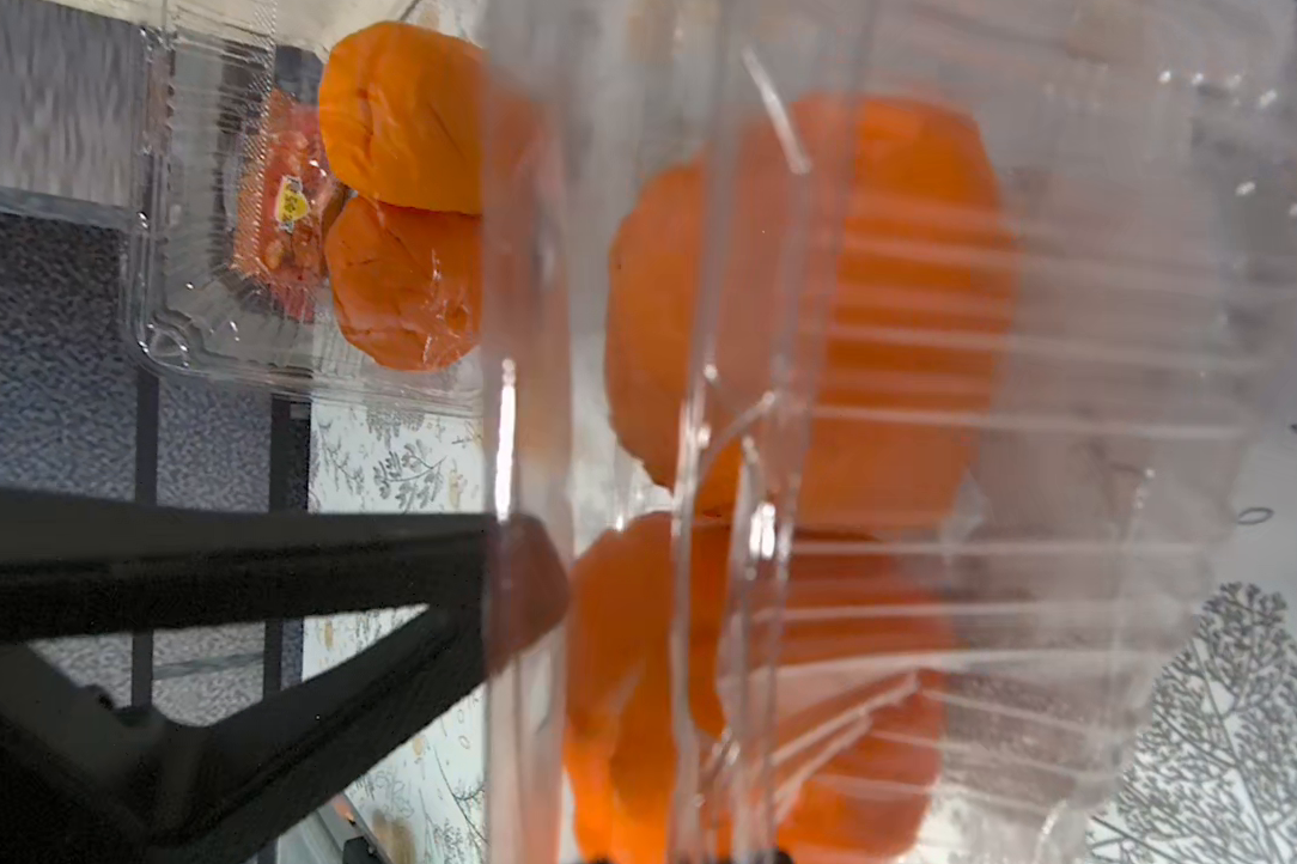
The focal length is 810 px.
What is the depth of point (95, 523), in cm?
9.3
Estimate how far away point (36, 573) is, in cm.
8.6
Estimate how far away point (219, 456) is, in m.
0.60
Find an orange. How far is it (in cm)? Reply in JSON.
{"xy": [406, 260], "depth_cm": 29.4}
